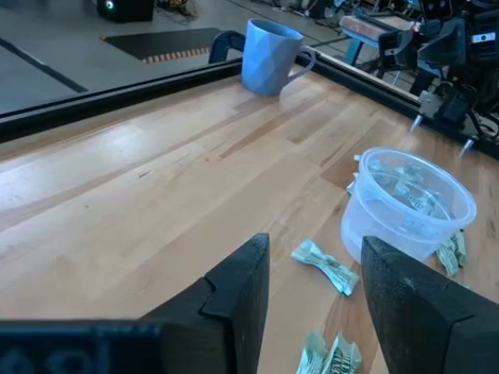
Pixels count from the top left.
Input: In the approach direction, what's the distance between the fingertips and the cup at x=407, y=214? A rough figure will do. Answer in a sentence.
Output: Counting only the direction the gripper points, the cup at x=407, y=214 is ahead of the jaw tips by 17 centimetres.
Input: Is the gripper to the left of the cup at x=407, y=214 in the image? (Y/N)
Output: Y.
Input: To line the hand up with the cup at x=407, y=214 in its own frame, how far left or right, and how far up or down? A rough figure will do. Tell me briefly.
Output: It's 9 centimetres right and 6 centimetres down.
